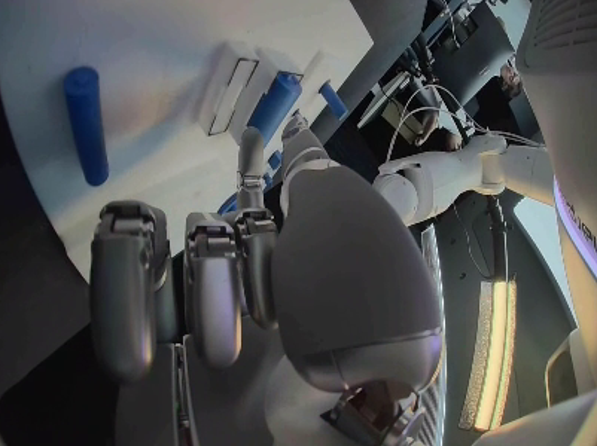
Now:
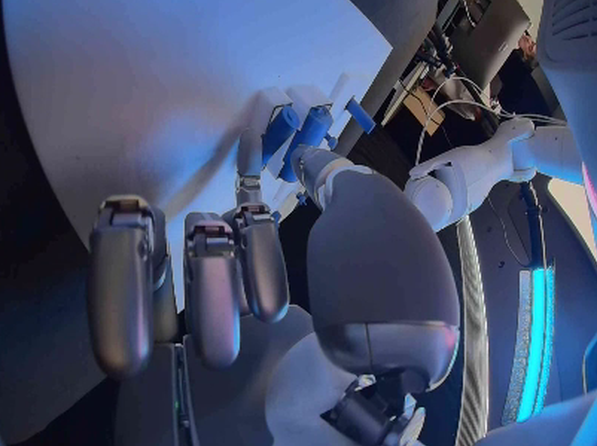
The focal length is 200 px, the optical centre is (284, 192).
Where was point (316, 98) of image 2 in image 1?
[286, 65]
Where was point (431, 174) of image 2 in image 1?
[399, 172]
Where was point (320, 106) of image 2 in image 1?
[289, 73]
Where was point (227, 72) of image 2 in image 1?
[193, 10]
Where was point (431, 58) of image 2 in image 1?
[412, 68]
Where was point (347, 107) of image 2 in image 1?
[322, 90]
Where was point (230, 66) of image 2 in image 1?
[197, 5]
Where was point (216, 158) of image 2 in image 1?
[176, 107]
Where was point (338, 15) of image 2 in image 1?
out of view
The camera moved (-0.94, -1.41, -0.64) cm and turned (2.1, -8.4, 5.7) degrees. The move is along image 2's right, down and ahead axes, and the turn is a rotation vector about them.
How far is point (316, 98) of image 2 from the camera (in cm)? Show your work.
Same point in image 1: (286, 65)
Lens distortion: too large to triangulate
Estimated depth ≈ 14.6 cm
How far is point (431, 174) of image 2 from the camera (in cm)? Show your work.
Same point in image 1: (399, 172)
Lens distortion: too large to triangulate
Estimated depth ≈ 32.3 cm
